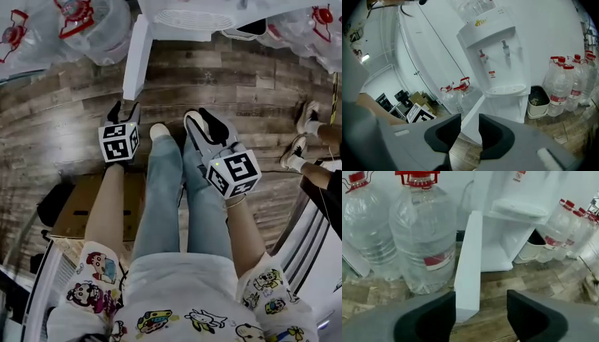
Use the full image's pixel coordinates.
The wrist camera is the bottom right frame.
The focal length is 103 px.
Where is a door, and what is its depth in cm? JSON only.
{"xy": [469, 266], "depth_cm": 15.8}
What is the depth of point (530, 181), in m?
0.295
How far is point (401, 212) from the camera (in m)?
0.232
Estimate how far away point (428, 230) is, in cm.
28.4
